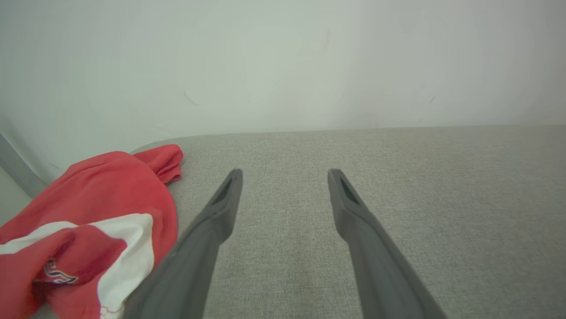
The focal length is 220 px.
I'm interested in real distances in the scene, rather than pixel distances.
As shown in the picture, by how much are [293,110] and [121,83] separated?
38.1cm

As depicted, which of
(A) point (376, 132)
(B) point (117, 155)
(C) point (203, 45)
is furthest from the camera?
(C) point (203, 45)

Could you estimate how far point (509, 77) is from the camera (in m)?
0.44

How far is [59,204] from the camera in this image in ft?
0.64

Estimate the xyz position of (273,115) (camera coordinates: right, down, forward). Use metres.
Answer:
(-0.028, -0.123, 0.492)

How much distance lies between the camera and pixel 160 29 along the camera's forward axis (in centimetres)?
39.8

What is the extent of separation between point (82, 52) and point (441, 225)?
0.67m

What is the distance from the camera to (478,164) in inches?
9.78

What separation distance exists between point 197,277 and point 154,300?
13 mm

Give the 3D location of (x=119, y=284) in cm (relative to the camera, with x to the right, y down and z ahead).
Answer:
(-11.0, 7.6, 13.6)

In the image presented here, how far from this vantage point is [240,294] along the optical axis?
0.482ft

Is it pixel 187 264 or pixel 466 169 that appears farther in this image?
pixel 466 169

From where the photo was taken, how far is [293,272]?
0.512ft

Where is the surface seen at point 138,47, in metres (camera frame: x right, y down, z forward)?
(-0.294, -0.244, 0.414)

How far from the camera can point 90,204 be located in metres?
0.19

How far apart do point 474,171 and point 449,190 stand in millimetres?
55

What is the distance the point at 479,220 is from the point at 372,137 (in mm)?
168

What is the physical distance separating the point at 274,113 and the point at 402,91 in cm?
28.1

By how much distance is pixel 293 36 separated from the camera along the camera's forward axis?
1.333 feet

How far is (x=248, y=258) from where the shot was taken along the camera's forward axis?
0.17 meters

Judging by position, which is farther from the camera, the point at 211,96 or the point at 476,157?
the point at 211,96

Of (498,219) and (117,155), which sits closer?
(498,219)

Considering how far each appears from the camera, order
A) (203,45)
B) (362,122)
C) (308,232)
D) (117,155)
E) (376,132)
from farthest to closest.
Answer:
(362,122) > (203,45) > (376,132) > (117,155) > (308,232)
